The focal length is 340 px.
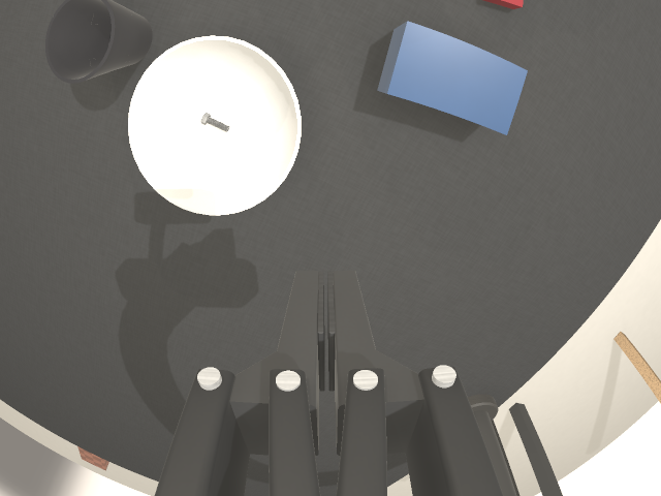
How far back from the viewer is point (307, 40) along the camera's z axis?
245mm

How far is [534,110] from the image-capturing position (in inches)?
10.60

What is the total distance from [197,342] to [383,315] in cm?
23.5

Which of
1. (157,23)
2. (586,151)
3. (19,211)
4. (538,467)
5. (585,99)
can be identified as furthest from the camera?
(538,467)

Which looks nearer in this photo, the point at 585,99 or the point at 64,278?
the point at 585,99

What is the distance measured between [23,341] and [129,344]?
0.275 m

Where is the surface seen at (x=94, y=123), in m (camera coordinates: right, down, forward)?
(-0.234, -0.123, 0.268)

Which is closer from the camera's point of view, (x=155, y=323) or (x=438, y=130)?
(x=438, y=130)

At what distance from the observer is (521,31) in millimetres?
233

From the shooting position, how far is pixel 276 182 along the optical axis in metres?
0.265

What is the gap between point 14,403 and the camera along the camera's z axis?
55.0 cm

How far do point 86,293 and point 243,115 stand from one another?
317mm

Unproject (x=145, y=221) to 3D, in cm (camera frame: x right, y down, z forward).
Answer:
(-19.4, -2.8, 32.1)

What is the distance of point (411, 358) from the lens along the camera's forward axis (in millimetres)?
419

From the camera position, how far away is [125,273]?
352 millimetres

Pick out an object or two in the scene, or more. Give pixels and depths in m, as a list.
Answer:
- bowl (209,151): 0.285 m
- bolt (214,122): 0.266 m
- block (451,76): 0.215 m

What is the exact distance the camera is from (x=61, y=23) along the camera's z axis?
16.3 centimetres

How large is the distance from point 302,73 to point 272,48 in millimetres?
34
